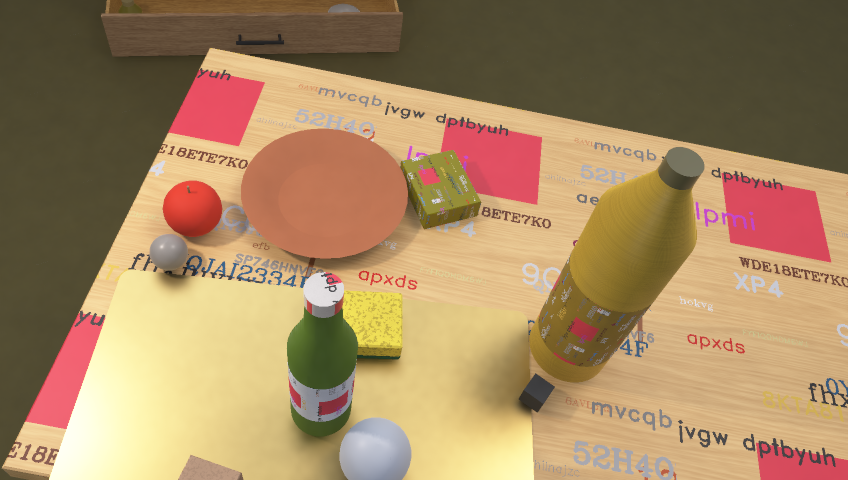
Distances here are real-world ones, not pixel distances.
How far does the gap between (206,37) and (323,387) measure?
5.092ft

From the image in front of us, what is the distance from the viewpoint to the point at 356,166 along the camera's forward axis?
90.1cm

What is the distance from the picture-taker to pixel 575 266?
65.6 cm

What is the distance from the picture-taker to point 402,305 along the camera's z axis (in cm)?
77.1

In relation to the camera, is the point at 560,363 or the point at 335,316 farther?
the point at 560,363

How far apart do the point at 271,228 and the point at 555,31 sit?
65.30 inches

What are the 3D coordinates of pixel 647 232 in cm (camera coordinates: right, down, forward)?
(17.9, -0.6, 57.5)

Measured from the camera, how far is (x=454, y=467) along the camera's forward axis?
70.5 cm

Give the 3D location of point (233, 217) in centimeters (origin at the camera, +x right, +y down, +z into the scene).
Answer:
(-22.3, -2.6, 84.3)

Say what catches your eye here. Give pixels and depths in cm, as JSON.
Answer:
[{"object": "block", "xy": [536, 392], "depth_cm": 73.6}, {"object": "box", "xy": [440, 189], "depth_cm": 86.8}]

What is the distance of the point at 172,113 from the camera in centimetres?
185.0

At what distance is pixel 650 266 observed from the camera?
0.588 meters

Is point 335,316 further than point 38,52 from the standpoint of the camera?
No

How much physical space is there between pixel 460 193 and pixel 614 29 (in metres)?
1.639

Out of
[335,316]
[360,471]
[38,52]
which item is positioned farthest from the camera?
[38,52]

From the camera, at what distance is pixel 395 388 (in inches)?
29.31

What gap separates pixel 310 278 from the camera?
0.539 metres

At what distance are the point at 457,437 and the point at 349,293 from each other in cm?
18.7
